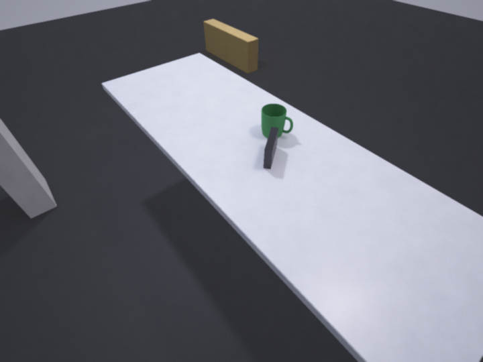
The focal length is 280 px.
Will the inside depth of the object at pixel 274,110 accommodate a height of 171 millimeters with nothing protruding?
no
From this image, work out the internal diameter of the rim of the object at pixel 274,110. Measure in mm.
around 81 millimeters
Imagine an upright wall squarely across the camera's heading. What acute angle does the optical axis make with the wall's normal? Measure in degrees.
around 46°
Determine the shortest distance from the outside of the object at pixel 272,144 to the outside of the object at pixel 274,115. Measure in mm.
around 30 millimeters
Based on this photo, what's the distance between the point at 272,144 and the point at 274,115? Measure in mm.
around 202 millimeters
